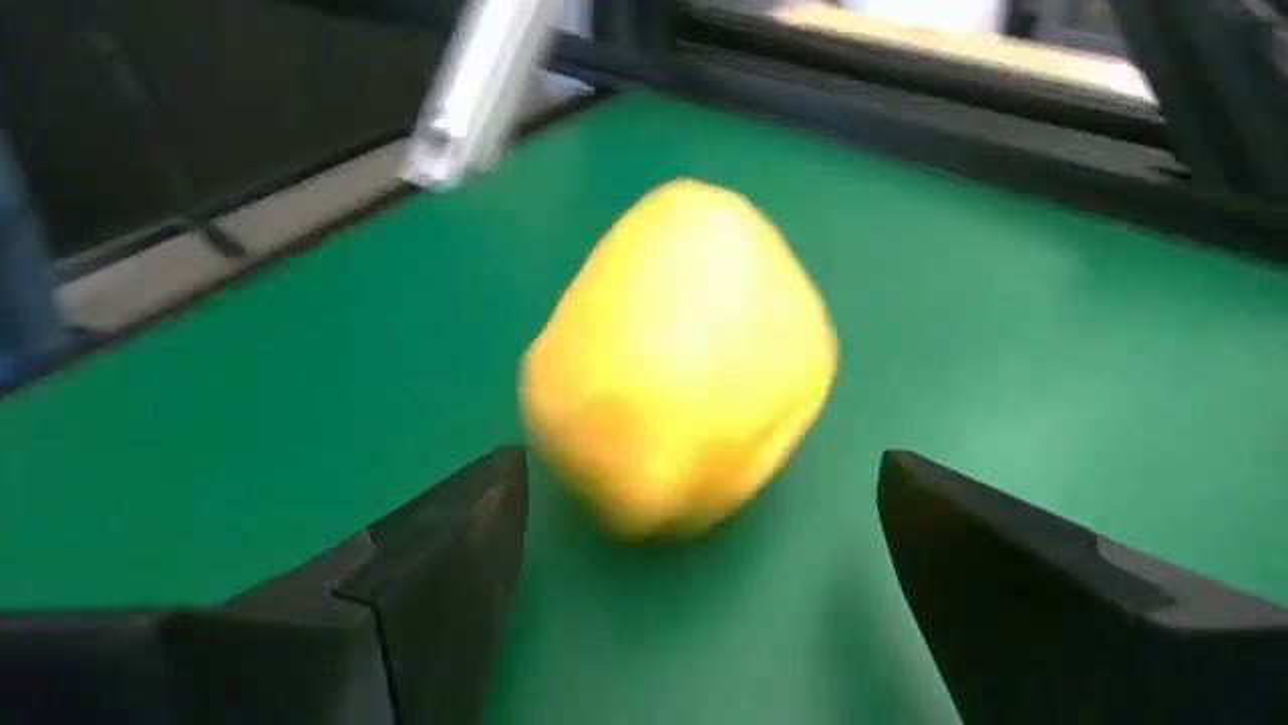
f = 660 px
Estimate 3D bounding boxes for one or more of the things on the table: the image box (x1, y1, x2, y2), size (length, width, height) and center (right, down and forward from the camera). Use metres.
1. yellow lemon: [519, 179, 839, 538], [0.049, 0.041, 0.048], [0.006, 0.005, 0.115] m

